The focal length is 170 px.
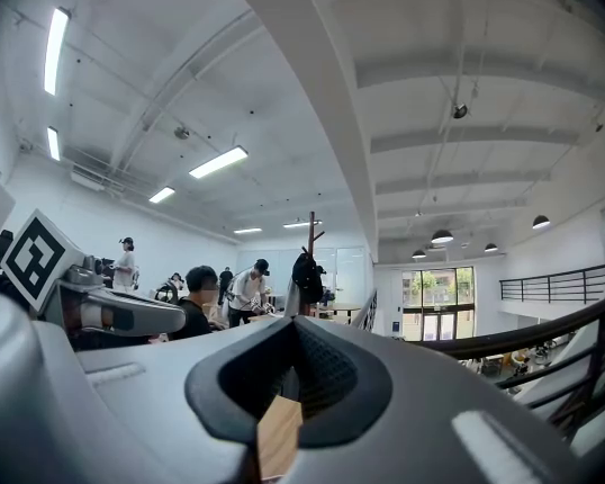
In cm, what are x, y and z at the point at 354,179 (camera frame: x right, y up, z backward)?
(47.5, 56.1, -144.5)

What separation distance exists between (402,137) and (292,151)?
2071 millimetres

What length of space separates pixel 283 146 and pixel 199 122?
1571mm

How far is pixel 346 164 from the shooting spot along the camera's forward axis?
49.49 inches

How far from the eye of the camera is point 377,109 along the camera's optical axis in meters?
2.068

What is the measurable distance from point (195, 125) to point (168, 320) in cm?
339.9

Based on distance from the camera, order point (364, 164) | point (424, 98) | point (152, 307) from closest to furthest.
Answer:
point (152, 307)
point (364, 164)
point (424, 98)

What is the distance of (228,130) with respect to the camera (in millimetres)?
2445

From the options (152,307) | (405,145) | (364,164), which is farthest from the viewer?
(405,145)

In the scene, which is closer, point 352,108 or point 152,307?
point 152,307

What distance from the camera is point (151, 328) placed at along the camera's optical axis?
0.109 m

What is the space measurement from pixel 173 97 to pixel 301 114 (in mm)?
1882

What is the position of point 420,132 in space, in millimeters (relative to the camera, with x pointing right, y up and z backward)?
(2103, 1916, -2338)

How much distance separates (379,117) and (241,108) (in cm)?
217.3

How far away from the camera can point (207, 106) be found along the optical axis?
191.7cm

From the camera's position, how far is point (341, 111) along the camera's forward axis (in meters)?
0.799

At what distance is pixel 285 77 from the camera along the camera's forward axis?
1631mm

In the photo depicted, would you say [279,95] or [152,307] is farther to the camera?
[279,95]

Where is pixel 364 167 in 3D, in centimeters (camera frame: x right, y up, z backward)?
(51.1, 60.5, -126.8)

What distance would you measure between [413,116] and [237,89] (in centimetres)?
269.9

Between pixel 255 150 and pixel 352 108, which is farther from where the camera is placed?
pixel 255 150

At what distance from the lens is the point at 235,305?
214.2cm

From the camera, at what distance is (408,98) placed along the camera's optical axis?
5.819 feet
